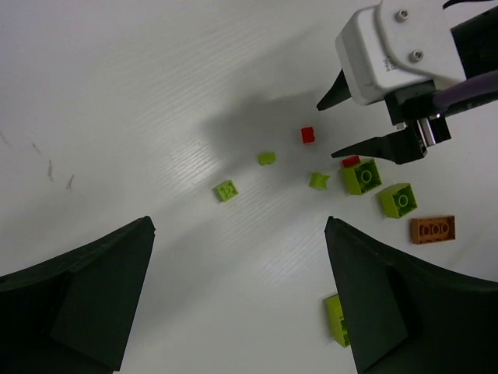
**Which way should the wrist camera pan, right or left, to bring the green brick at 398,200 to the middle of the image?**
right

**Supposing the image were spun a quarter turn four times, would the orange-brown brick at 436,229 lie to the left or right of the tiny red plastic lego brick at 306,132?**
right

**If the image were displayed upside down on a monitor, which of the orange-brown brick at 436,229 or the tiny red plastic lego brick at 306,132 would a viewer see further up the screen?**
the orange-brown brick

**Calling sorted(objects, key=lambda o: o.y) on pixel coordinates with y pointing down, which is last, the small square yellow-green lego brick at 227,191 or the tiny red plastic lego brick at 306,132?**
the small square yellow-green lego brick

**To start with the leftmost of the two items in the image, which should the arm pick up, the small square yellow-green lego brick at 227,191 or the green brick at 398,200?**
the small square yellow-green lego brick

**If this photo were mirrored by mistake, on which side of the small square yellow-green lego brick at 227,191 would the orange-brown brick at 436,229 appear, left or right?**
left

